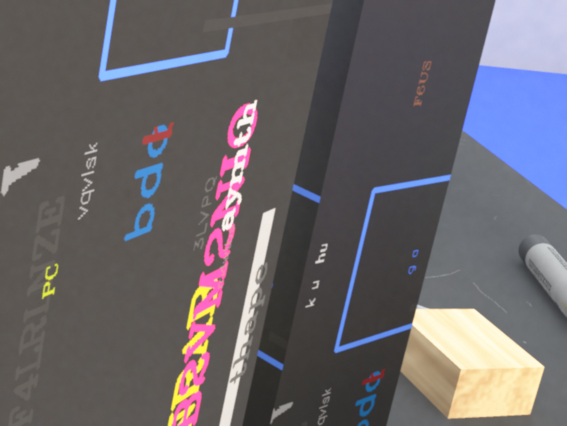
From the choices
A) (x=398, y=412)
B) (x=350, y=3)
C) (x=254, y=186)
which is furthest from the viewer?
(x=398, y=412)

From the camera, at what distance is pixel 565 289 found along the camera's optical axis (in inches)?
23.66

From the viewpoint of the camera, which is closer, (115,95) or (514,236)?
(115,95)

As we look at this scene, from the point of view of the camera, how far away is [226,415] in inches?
12.31

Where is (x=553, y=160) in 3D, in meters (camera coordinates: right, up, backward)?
(0.797, 0.156, -3.554)

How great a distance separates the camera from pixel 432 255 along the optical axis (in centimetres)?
65.0

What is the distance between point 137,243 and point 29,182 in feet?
0.143

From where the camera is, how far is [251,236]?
0.290 m

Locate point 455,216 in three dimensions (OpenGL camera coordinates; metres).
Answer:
(0.103, -0.002, -0.726)

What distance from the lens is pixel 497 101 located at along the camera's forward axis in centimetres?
419.6

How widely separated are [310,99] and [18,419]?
113 millimetres

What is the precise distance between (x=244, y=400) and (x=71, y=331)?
0.330ft

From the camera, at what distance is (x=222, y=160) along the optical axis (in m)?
0.263

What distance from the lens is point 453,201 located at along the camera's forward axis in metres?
0.754

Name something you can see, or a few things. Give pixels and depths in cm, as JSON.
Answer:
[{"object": "block", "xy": [469, 366], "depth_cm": 47.2}]

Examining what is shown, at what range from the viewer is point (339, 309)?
369 mm

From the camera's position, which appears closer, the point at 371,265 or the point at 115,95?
the point at 115,95

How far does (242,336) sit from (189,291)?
0.130ft
